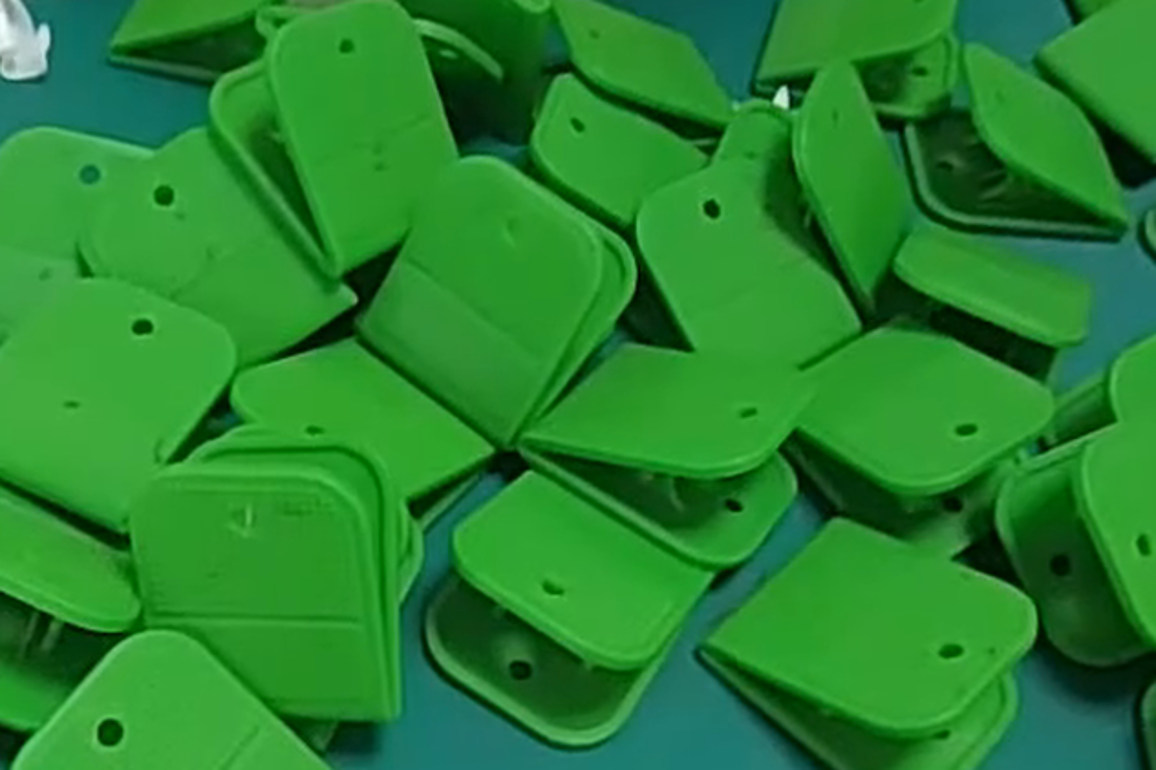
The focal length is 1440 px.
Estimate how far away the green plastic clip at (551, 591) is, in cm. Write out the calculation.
Opposite edges: (451, 534), (662, 661)
True size: about 5.1 cm
Apparent size = sqrt((662 - 451)^2 + (661 - 534)^2) = 246 px
Distance from the camera = focal length * true size / apparent size = 1440 * 5.1 / 246 = 29.9 cm
